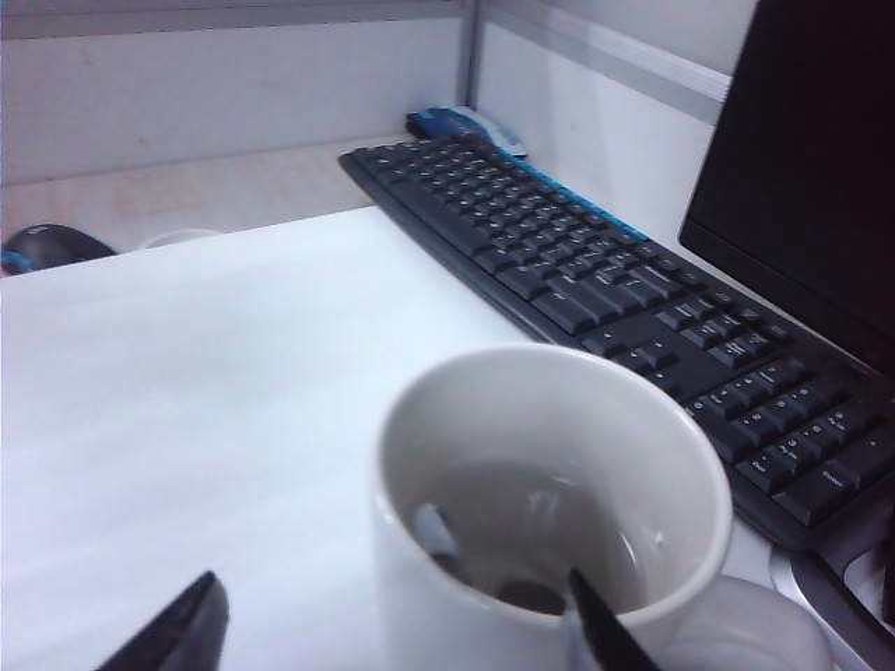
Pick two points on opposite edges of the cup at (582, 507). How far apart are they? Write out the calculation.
Actual size: about 7.9 cm
Edge pixels: (375, 507), (730, 507)
Size in the image = 730 - 375 = 355 px
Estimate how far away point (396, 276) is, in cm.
42.7
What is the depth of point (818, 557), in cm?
25.7
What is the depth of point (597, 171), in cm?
59.9
